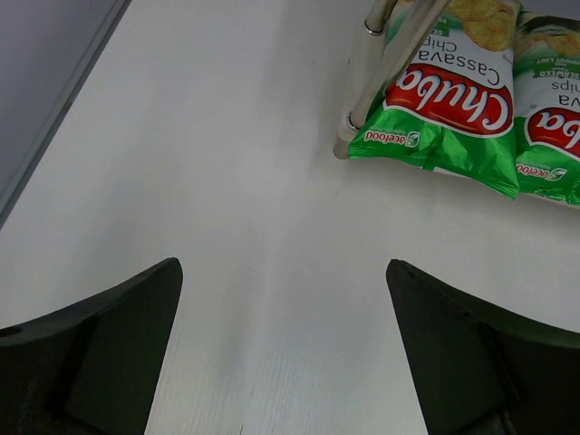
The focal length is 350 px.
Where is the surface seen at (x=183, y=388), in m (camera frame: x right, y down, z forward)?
(-0.103, 0.159, 0.334)

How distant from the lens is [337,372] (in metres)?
0.365

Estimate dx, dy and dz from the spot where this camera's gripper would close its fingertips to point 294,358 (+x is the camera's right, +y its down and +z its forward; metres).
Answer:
(0.005, 0.122, 0.212)

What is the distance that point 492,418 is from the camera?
0.248ft

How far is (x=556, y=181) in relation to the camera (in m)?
0.373

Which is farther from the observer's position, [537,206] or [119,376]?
[537,206]

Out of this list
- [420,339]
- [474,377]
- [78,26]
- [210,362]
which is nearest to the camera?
[474,377]

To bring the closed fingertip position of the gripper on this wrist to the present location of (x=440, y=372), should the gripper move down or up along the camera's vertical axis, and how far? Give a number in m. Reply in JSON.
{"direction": "down", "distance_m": 0.023}

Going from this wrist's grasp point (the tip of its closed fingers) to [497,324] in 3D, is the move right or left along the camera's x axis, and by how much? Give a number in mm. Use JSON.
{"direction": "right", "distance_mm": 48}

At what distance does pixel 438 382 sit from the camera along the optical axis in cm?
10.0

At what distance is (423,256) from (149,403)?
1.245ft

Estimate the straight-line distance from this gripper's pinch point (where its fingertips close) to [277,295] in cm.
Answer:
24.0

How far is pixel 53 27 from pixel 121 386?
0.482 m

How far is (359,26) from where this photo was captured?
18.35 inches

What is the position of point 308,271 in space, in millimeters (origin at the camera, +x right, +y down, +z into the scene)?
(19, 57, 397)

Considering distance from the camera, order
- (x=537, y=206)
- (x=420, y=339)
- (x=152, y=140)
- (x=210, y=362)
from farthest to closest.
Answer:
(x=537, y=206)
(x=152, y=140)
(x=210, y=362)
(x=420, y=339)

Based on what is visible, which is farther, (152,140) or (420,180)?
(420,180)

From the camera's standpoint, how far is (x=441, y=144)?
360 millimetres

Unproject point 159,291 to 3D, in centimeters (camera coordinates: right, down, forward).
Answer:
(-4.5, 2.4, 12.1)

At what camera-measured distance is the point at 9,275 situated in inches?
13.38

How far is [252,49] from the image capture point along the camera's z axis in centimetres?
49.8

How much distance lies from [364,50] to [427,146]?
172 mm

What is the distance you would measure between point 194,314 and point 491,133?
0.344 meters

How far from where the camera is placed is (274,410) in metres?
0.341

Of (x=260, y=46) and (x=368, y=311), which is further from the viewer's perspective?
(x=260, y=46)

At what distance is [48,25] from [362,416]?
554mm

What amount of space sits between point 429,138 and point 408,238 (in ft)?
0.428
